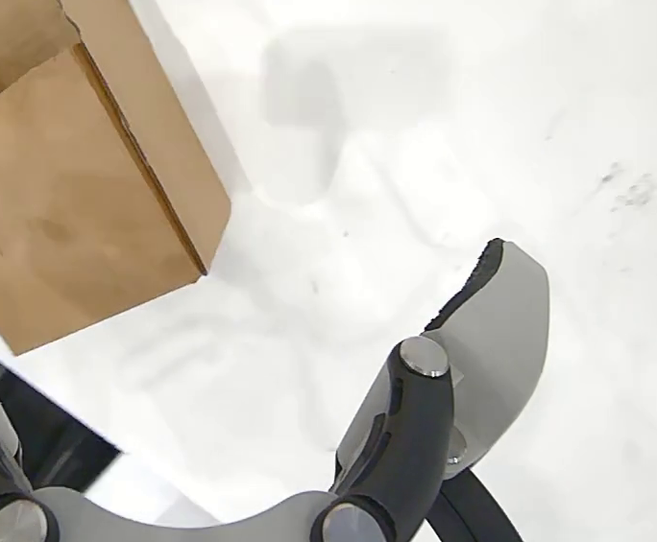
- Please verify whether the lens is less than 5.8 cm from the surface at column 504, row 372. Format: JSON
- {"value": false}
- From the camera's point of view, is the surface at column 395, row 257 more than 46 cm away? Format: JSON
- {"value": false}
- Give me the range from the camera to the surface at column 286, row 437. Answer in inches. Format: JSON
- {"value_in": 10.6}
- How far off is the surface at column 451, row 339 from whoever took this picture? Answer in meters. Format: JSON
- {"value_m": 0.087}
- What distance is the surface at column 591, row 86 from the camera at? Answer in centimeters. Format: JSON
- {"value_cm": 20.1}
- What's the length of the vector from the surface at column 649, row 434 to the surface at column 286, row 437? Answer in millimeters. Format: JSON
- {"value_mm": 189}
